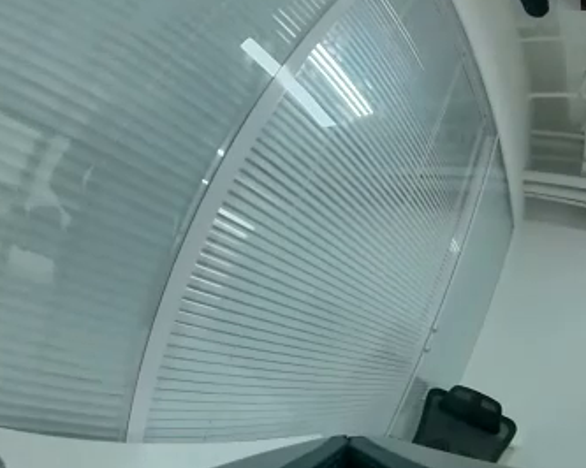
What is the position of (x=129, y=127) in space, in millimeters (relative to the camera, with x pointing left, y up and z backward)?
(234, 161, -371)

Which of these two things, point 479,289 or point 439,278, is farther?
point 479,289

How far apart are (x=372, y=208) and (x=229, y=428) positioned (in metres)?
0.643

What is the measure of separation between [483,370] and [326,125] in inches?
78.94

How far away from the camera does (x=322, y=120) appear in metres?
0.573

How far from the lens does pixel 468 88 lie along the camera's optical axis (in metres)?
1.002

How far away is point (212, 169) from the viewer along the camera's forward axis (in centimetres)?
44.4

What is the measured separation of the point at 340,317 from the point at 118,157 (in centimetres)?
58.0

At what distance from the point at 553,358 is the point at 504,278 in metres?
0.738

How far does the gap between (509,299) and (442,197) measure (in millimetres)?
1421

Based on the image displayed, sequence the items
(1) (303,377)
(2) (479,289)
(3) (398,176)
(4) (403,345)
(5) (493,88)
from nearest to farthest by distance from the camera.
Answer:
(1) (303,377) → (3) (398,176) → (4) (403,345) → (5) (493,88) → (2) (479,289)

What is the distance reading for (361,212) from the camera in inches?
26.45

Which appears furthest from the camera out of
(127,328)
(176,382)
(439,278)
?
(439,278)

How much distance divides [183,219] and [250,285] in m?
0.175

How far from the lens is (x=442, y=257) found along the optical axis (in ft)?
3.248

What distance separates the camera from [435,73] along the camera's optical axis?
2.706 feet

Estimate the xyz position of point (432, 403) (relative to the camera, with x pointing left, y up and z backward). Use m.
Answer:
(-0.703, -0.846, -1.037)

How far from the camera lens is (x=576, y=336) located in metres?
1.173

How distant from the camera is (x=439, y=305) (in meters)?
1.026

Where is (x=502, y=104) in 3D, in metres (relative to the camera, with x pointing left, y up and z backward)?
(-1.102, 0.807, -1.217)

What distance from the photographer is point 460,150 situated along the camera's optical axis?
0.986m

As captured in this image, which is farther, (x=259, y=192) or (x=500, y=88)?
(x=500, y=88)

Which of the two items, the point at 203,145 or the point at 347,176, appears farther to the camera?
the point at 347,176
